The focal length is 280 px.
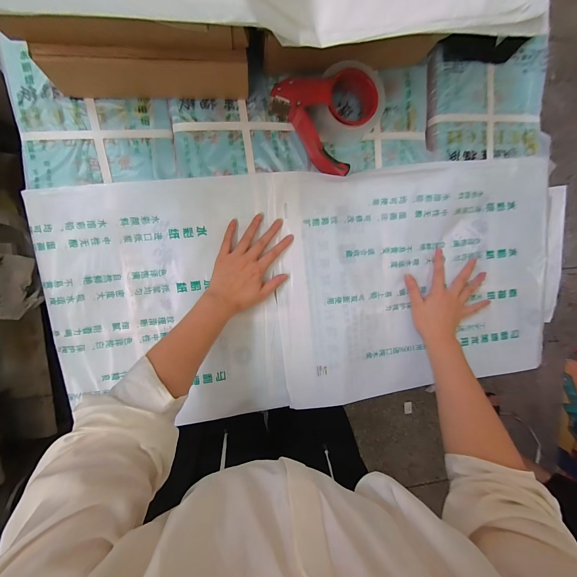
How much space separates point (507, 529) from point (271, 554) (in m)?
0.235

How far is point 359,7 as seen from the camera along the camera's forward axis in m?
0.292

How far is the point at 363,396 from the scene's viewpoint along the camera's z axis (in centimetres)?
48.9

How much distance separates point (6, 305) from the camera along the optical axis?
31.20 inches

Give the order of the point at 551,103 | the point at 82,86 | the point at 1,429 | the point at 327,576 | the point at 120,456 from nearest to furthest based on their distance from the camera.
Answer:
the point at 327,576 → the point at 120,456 → the point at 82,86 → the point at 1,429 → the point at 551,103

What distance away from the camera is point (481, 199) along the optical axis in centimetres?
50.2

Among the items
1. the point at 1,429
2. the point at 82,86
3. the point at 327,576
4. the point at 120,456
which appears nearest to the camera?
the point at 327,576

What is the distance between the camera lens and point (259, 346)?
0.477 meters

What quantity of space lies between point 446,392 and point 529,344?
267mm

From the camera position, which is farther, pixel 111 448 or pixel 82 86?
pixel 82 86

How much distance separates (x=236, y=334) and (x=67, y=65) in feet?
1.421

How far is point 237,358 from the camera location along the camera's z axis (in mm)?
475

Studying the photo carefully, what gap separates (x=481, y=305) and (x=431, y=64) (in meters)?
0.438

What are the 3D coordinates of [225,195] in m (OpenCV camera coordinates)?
(-0.101, -0.148, 0.440)

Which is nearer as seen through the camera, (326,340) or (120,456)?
(120,456)

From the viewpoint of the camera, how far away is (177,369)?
0.326 meters

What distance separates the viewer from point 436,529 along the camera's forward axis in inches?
10.21

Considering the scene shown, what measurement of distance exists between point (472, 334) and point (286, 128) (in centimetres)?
50.0

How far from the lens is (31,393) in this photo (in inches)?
38.16

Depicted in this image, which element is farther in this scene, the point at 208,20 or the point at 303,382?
the point at 303,382

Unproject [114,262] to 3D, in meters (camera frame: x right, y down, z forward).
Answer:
(-0.277, -0.041, 0.439)

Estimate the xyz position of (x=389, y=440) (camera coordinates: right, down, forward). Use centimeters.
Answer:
(48.9, 73.7, 134.2)

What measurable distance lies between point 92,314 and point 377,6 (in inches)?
21.79
